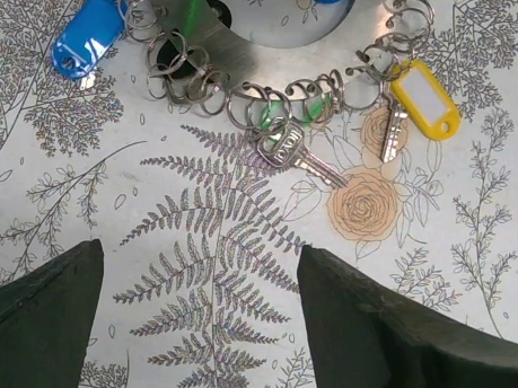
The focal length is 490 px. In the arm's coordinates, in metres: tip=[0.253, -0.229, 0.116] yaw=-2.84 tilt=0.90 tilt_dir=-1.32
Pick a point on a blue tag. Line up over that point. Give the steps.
Blue tag: pixel (90, 34)
Where the gripper would land: (186, 238)
Offset right in the image ≈ -0.048 m
Offset up in the image ≈ 0.102 m
Image right, in the arm's axes = (cos(yaw), sin(yaw)) = (cos(-2.84), sin(-2.84)) = (-0.955, -0.297)
Image up, in the arm's axes = (-sin(yaw), cos(yaw)) = (0.297, -0.955)
Move = offset right × image right + offset up × image up = -0.048 × (-0.955, -0.297) + 0.102 × (0.297, -0.955) = (0.076, -0.083) m
Goal = tip + move = (0.253, -0.229) + (0.076, -0.083) = (0.329, -0.312) m
Length of the move = √(0.076² + (-0.083)²) = 0.113 m
Lined up already (within 0.02 m)? 0.113 ≥ 0.02, so no
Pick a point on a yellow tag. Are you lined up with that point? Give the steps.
Yellow tag: pixel (419, 91)
Where the gripper would land: (186, 238)
Offset right in the image ≈ 0.124 m
Offset up in the image ≈ 0.079 m
Image right, in the arm's axes = (cos(yaw), sin(yaw)) = (cos(-2.84), sin(-2.84)) = (-0.955, -0.297)
Image up, in the arm's axes = (-sin(yaw), cos(yaw)) = (0.297, -0.955)
Move = offset right × image right + offset up × image up = 0.124 × (-0.955, -0.297) + 0.079 × (0.297, -0.955) = (-0.095, -0.112) m
Goal = tip + move = (0.253, -0.229) + (-0.095, -0.112) = (0.158, -0.341) m
Length of the move = √((-0.095)² + (-0.112)²) = 0.147 m
Lined up (within 0.02 m)? 0.147 ≥ 0.02, so no
